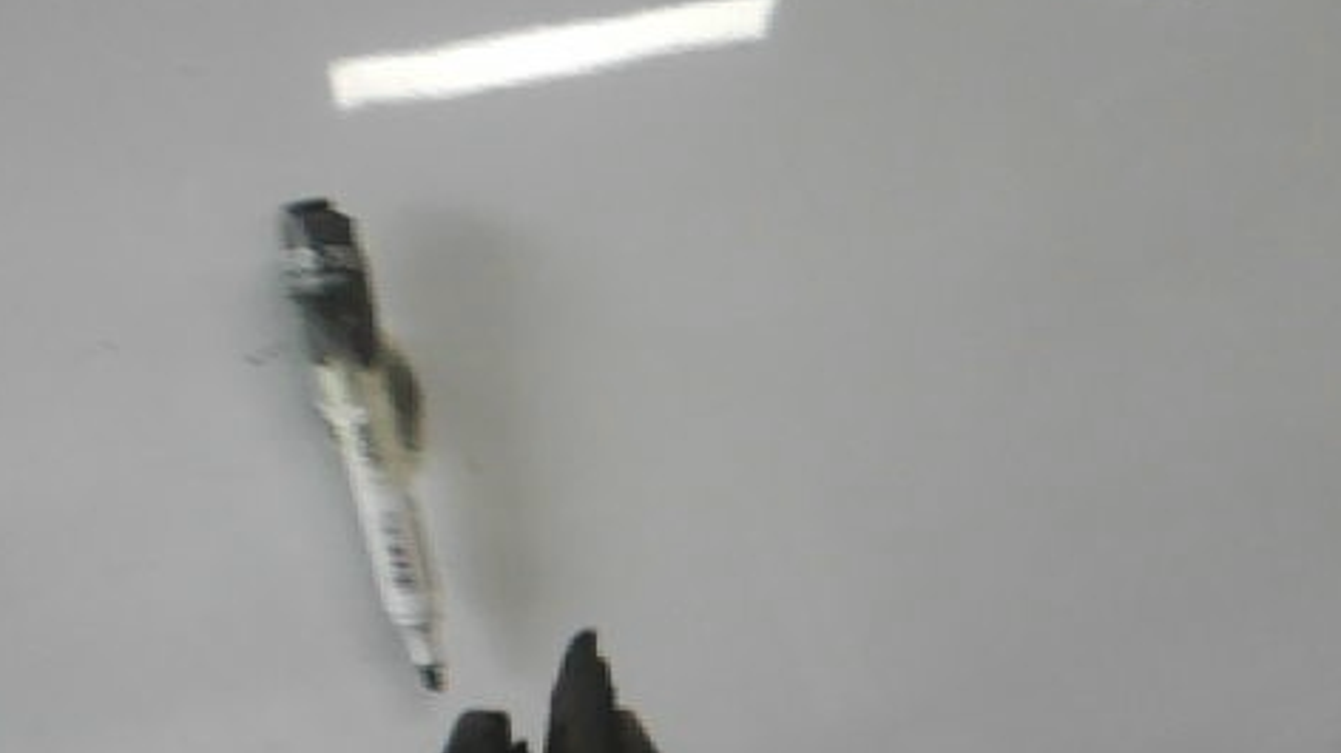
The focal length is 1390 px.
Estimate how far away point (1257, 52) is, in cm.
41.5
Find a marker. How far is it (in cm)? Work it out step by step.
Position in the image: (365, 385)
Endpoints: (304, 199), (439, 618)
Size in pixels = √((439 - 304)² + (618 - 199)²) = 440 px
Actual size ≈ 12.0 cm
Distance from the camera = focal length × actual size / size in pixels = 1390 × 12.0 / 440 = 37.9 cm
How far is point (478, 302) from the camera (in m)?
0.390
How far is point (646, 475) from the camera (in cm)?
40.9
